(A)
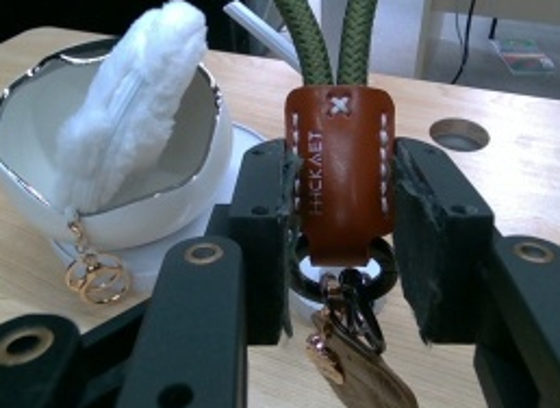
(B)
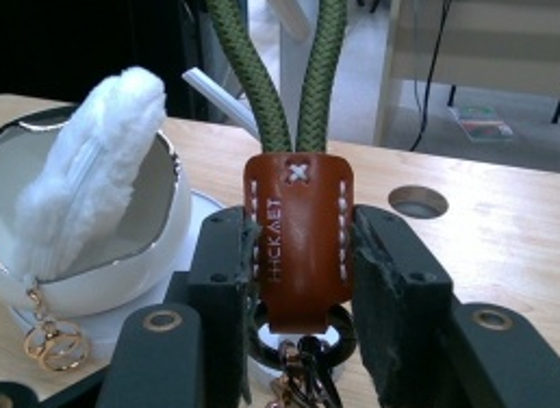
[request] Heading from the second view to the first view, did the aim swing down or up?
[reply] Down.
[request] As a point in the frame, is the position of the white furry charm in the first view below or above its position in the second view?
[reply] Above.
